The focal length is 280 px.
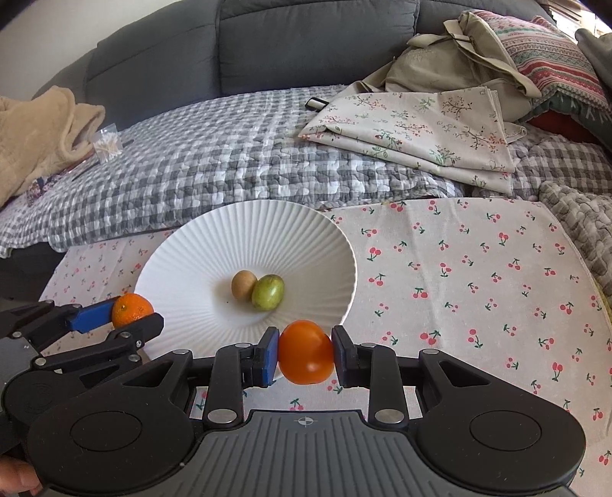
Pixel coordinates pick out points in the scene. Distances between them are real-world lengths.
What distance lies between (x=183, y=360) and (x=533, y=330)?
0.279 metres

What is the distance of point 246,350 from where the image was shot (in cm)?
9.9

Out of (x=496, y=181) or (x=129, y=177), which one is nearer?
(x=496, y=181)

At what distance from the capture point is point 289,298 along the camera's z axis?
266 millimetres

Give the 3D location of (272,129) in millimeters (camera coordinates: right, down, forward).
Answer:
(-58, -227, 440)

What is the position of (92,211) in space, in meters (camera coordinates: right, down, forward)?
(-0.386, -0.096, 0.403)

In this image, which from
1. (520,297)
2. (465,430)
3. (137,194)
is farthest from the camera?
(137,194)

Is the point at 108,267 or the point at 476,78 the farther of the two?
the point at 476,78

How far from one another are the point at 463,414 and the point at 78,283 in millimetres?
496

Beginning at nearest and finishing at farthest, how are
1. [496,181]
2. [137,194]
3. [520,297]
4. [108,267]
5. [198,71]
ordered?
[520,297] → [496,181] → [108,267] → [137,194] → [198,71]

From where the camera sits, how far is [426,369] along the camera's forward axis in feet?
0.255

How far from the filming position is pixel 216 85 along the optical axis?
0.735 meters

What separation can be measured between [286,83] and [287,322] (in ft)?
2.289

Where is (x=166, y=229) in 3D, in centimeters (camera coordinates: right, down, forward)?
(-21.0, -5.2, 38.7)

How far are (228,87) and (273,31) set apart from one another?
0.221 m

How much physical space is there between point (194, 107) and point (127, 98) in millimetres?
320

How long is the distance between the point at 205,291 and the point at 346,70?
2.182 ft

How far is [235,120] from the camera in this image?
1.686ft

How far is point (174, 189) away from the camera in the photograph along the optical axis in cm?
38.0

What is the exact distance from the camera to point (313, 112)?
50.9 cm

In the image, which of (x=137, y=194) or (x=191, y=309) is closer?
(x=191, y=309)

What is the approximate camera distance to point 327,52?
599 mm

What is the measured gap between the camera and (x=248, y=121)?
49.5 cm
